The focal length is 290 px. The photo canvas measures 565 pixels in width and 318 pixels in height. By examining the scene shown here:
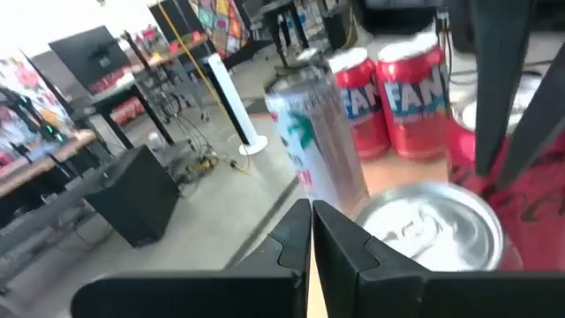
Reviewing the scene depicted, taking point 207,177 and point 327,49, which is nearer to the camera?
point 207,177

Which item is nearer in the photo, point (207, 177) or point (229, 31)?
point (207, 177)

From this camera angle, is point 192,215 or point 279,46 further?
point 279,46

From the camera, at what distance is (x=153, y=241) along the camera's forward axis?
2160 mm

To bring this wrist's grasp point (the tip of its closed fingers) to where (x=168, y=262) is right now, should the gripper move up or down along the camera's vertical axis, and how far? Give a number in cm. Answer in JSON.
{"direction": "down", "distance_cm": 66.6}

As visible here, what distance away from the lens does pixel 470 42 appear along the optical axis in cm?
12.8

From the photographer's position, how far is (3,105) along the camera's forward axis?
235.1 centimetres

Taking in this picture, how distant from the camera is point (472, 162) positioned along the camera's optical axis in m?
0.149

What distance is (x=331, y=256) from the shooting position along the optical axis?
7.6 cm

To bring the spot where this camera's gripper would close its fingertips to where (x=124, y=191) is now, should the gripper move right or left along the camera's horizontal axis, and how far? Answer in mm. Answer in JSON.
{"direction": "left", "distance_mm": 1104}

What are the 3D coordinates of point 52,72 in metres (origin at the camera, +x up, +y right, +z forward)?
(1.071, -2.804, 3.409)

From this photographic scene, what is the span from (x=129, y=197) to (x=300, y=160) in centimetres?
206.9

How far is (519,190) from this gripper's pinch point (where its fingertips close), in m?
0.113

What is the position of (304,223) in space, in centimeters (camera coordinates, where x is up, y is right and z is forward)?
(-1.8, 0.5, 8.3)

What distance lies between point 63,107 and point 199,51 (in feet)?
6.087

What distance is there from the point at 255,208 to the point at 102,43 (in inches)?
83.91

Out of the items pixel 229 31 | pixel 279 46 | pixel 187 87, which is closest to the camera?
pixel 187 87

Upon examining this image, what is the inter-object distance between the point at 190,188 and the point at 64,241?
1.187m

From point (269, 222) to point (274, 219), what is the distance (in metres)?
0.034

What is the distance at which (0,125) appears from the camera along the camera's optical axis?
2219 millimetres

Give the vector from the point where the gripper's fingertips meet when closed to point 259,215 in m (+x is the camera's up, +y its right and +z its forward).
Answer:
(-0.349, -0.183, 1.868)

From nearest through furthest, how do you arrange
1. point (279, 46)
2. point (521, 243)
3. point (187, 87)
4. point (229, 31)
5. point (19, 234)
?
point (521, 243) → point (19, 234) → point (187, 87) → point (279, 46) → point (229, 31)

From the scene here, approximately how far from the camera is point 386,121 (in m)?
0.329

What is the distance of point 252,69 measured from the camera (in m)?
5.190

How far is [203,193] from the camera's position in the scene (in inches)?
97.59

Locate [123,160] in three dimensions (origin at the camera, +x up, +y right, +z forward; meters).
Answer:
(0.011, -1.256, 2.205)

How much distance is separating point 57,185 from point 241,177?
4.767 ft
